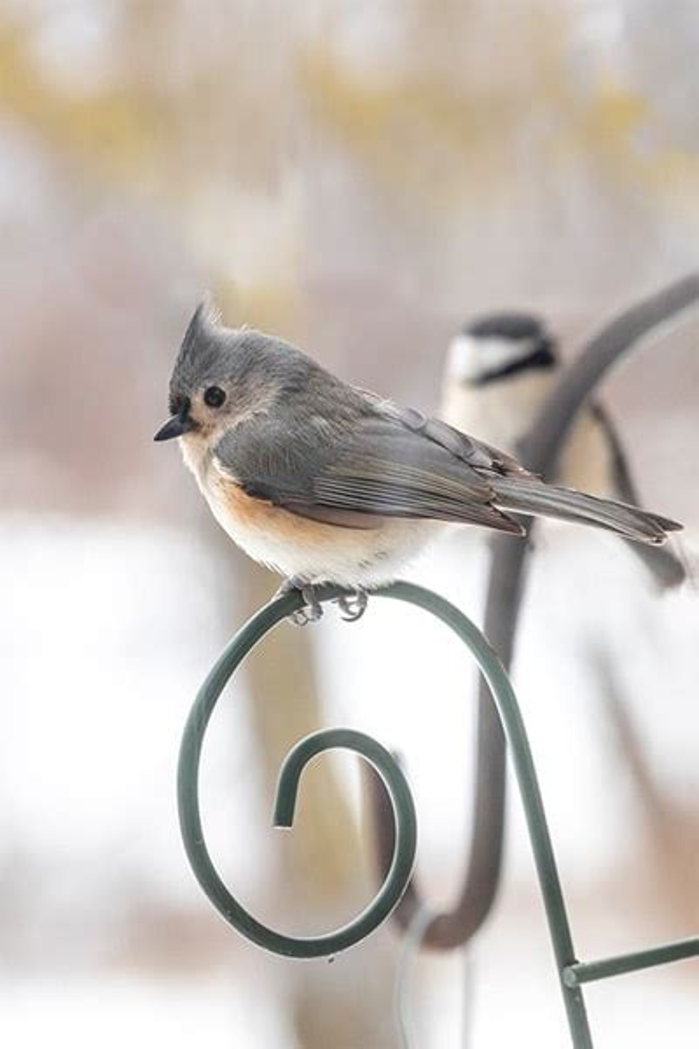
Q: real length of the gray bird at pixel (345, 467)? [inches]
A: 5.6in
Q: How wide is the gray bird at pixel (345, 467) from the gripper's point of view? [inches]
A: 2.6in
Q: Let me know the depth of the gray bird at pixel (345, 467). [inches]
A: 25.4in
